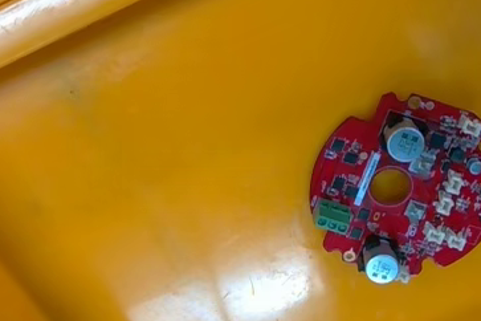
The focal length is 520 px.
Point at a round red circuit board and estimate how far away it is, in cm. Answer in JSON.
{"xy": [451, 196], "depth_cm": 24.1}
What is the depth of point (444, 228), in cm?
24.9
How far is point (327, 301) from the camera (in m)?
0.279
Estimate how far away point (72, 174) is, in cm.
23.7
